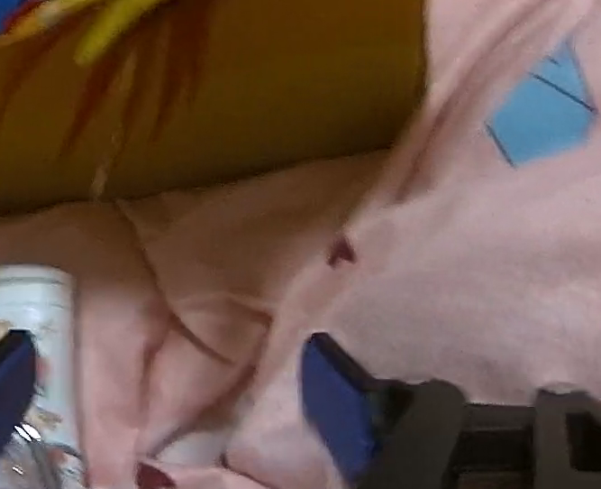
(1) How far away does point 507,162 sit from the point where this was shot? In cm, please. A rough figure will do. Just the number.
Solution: 18
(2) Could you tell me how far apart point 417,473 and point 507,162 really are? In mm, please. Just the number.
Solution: 125
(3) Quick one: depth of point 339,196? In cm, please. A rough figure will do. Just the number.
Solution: 26
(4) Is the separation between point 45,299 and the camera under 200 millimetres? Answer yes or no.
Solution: No.
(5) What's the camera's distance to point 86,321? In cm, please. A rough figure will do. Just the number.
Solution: 26
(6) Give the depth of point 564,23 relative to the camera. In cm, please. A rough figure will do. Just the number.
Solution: 19
